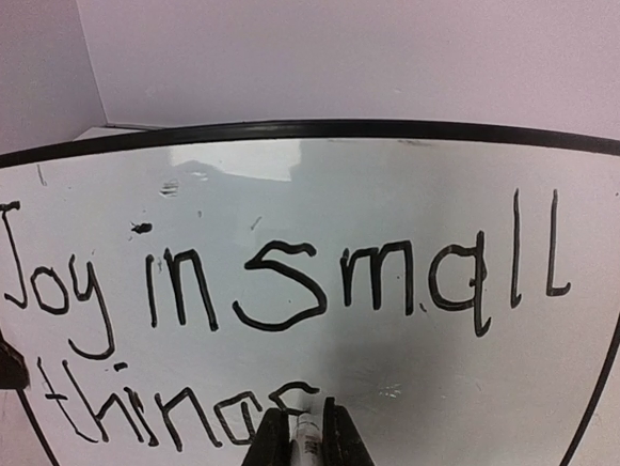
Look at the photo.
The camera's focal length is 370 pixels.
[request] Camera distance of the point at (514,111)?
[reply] 416 mm from the camera.
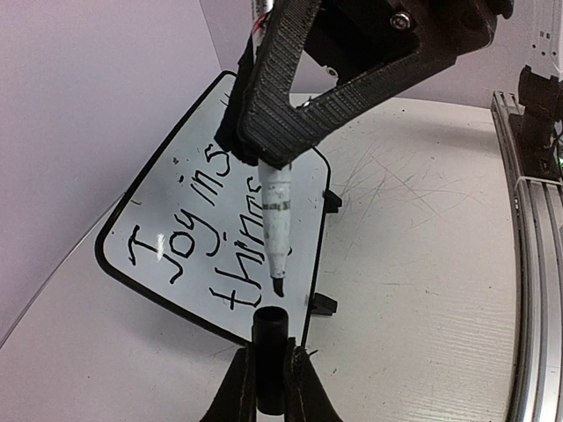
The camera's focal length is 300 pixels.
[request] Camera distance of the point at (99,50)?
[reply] 497 mm from the camera.
